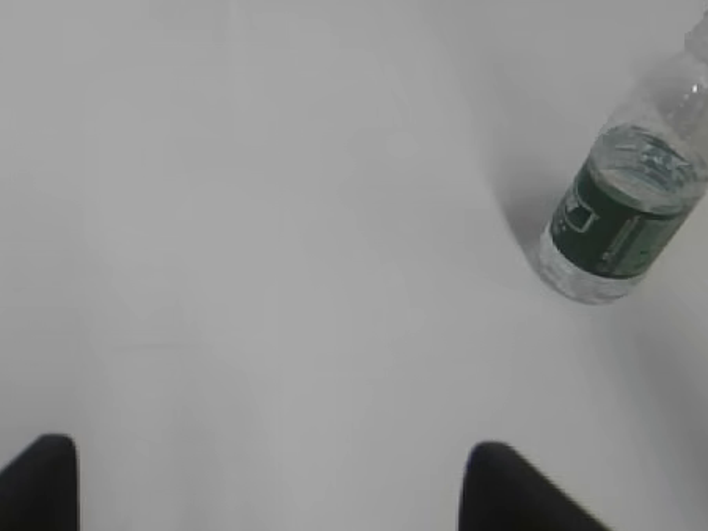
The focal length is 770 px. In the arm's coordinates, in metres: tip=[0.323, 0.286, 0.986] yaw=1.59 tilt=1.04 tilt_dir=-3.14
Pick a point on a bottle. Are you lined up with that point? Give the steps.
Bottle: pixel (642, 181)
Spot straight below the gripper: below the picture
Error right in the picture ≈ 0.182 m
Error up in the picture ≈ 0.223 m
Picture right, in the arm's axes = (cos(yaw), sin(yaw)) = (cos(1.59), sin(1.59)) = (-0.019, 1.000)
Picture up, in the arm's axes = (-sin(yaw), cos(yaw)) = (-1.000, -0.019)
Move = error right · picture right + error up · picture up = 0.182 · (-0.019, 1.000) + 0.223 · (-1.000, -0.019) = (-0.226, 0.178) m
Target = tip + move = (0.323, 0.286) + (-0.226, 0.178) = (0.097, 0.464) m
Distance to move = √((-0.226)² + 0.178²) = 0.288 m
Lined up (within 0.02 m)? 0.288 ≥ 0.02, so no
